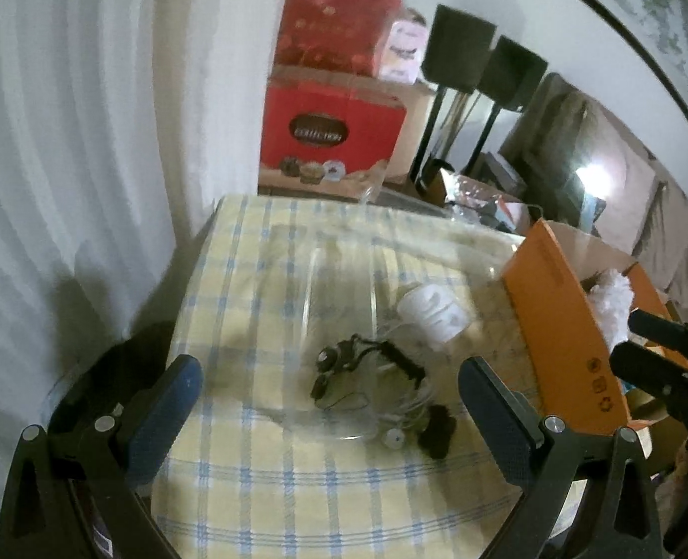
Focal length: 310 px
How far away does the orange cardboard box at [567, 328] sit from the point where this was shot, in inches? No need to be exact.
It's about 9 inches away.
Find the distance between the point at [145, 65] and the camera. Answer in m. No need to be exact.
Close to 0.18 metres.
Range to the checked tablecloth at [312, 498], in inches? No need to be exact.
The depth is 7 inches.
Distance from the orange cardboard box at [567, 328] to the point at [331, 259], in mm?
Approximately 246 millimetres.
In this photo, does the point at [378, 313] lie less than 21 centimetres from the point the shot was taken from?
no
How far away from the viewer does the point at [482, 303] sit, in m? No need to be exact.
Roughly 0.32 metres.
